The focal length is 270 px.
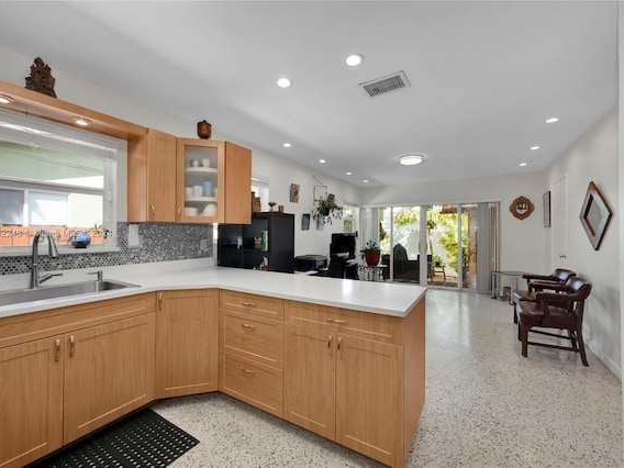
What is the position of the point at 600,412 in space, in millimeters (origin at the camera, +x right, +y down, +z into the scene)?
(2167, 1337, 1962)

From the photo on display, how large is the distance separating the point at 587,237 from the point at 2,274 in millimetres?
5617

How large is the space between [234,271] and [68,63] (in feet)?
6.97

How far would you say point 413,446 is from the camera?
169cm

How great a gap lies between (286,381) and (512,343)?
3.00m

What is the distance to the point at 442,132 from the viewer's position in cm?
334

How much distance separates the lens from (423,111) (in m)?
2.79

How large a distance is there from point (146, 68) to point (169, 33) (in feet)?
1.79

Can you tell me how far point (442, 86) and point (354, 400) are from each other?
8.23ft

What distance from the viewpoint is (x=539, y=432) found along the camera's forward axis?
5.86ft

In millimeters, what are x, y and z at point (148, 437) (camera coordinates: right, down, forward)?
(-1048, 1315, 1817)

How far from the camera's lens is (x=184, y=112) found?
299cm

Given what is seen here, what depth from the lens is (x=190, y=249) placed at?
10.4 feet

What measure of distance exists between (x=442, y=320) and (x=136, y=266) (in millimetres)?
4095

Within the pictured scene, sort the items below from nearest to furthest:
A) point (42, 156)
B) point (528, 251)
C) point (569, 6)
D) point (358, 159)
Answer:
point (569, 6) → point (42, 156) → point (358, 159) → point (528, 251)

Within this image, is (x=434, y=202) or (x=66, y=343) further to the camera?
(x=434, y=202)

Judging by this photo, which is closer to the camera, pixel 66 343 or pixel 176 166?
pixel 66 343

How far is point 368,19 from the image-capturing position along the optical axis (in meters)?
1.61

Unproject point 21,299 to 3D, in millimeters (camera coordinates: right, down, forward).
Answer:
(-1969, 443, 1949)

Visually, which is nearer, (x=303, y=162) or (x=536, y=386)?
(x=536, y=386)

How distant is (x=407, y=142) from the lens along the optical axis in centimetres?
374

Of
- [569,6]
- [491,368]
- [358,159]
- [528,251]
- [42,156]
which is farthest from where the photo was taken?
[528,251]

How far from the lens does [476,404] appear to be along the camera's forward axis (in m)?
2.09
